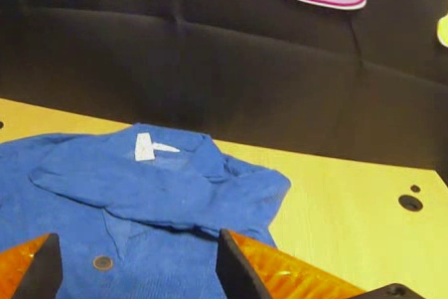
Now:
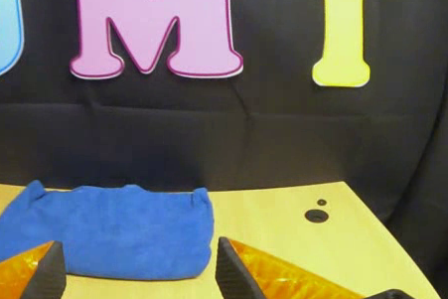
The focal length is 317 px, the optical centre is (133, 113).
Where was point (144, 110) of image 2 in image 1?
[239, 34]
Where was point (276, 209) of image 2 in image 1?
[367, 186]
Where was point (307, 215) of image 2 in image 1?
[401, 200]
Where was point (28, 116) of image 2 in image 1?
[96, 29]
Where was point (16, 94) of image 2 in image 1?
[86, 2]
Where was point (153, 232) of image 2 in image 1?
[228, 189]
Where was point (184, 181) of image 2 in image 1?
[265, 133]
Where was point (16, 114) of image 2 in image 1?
[82, 26]
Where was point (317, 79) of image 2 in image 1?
[441, 37]
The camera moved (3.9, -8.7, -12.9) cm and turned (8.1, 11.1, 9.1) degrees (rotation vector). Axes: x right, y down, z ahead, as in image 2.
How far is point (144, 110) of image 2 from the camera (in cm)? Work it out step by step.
Match in image 1: (239, 34)
Lens distortion: too large to triangulate
Depth ~ 68.1 cm
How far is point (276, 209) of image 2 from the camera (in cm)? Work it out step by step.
Match in image 1: (367, 186)
Lens distortion: too large to triangulate
Depth ~ 63.8 cm
